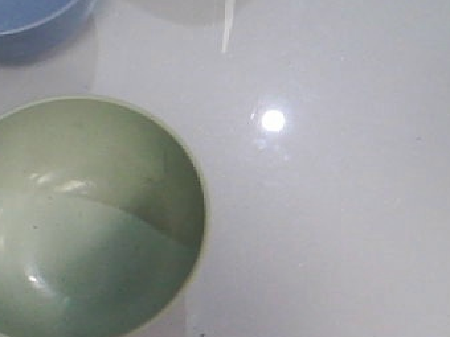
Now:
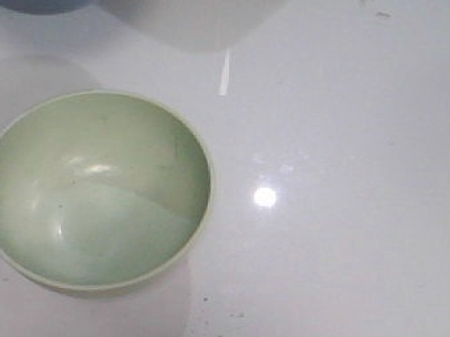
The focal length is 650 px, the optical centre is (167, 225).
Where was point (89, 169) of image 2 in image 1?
[66, 183]
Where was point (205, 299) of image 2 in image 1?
[203, 333]
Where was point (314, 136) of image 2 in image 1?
[329, 128]
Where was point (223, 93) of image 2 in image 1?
[222, 76]
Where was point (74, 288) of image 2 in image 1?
out of view
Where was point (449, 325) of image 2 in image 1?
out of view
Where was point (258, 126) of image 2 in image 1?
[264, 117]
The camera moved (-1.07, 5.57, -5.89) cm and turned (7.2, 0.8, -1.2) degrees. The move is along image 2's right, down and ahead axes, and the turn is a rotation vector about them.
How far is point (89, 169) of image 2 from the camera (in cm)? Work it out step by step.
In image 1: (66, 183)
Lens distortion: small
Without the rotation = (66, 183) rotated by (-7.2, -0.8, 1.2) degrees = (57, 263)
Parallax in y = 263 - 169 = 94 px
Pixels from centre = 263 - 225 = 38 px
Depth = (focal length × move down - pixels from centre × move ahead) / parallax = (650 × 5.57 - 38 × (-5.89)) / 94 = (3620.5 - (-223.82)) / 94 = 3844.32 / 94 = 40.9 cm
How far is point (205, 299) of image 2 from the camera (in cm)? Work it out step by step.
In image 1: (203, 333)
Lens distortion: small
Without the rotation = (203, 333) rotated by (-7.2, -0.8, 1.2) degrees = (192, 420)
Parallax in y = 420 - 299 = 121 px
Pixels from centre = 420 - 225 = 195 px
Depth = (focal length × move down - pixels from centre × move ahead) / parallax = (650 × 5.57 - 195 × (-5.89)) / 121 = (3620.5 - (-1148.55)) / 121 = 4769.05 / 121 = 39.4 cm
